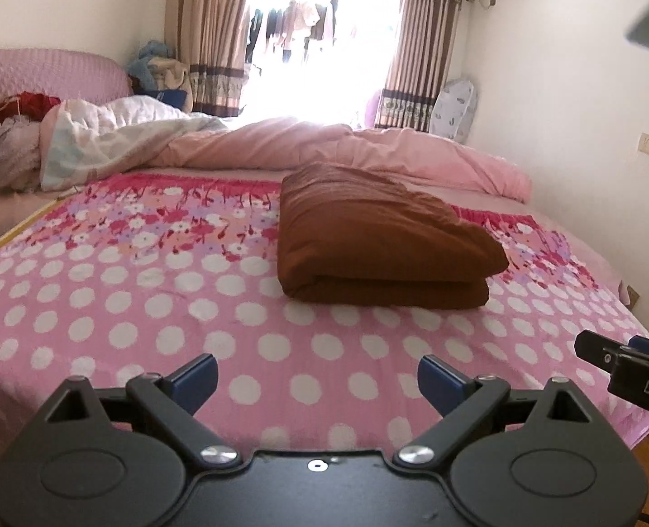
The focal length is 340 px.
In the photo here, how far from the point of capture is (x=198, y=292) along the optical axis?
39.6 centimetres

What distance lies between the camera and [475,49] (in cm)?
223.0

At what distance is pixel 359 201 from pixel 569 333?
1.268ft

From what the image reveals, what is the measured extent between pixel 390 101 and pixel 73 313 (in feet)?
9.04

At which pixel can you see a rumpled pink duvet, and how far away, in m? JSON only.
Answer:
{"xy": [357, 149], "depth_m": 1.078}

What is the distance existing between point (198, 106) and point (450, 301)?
2.48m

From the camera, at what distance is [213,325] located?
0.35 m

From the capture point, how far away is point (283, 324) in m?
0.37

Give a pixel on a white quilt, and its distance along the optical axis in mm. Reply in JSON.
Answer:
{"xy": [122, 130], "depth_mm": 843}

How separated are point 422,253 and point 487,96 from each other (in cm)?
246.6

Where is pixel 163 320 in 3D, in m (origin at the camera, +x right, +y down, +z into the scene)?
(-0.178, 0.062, 0.339)

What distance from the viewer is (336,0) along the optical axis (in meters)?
2.54

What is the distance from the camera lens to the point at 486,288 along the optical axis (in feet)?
1.44

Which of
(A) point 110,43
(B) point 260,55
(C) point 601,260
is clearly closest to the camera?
(C) point 601,260

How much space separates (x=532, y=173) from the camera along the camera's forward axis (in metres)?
1.72

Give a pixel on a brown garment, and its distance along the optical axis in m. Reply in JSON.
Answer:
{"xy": [380, 239], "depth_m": 0.383}

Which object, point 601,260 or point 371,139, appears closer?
point 601,260

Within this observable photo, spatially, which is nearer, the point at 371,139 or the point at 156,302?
the point at 156,302

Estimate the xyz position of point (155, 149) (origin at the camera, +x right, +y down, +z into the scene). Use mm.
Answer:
(-511, -353, 890)

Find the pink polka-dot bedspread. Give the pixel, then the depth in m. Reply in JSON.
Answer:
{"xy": [131, 307], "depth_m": 0.346}

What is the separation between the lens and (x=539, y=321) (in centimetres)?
43.8
